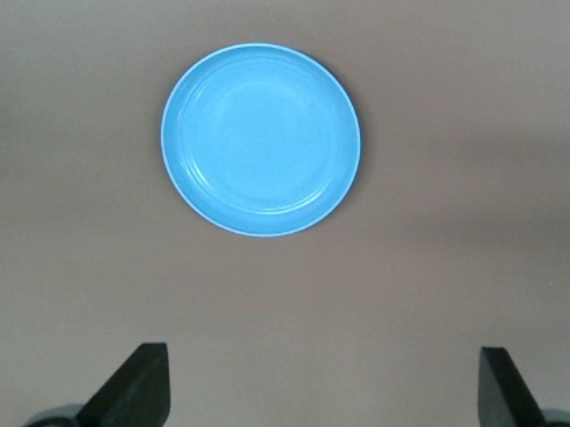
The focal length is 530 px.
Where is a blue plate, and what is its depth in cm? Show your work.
Position in the image: (261, 128)
Endpoints: (161, 139), (359, 139)
Span in the image = 359 - 161 = 198 px
Actual span ≈ 19.7 cm
Distance = focal length · actual span / span in the image = 530 · 19.7 / 198 = 52.7 cm
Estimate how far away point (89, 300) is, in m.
0.591
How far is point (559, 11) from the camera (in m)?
0.524
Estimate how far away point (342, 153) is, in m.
0.539
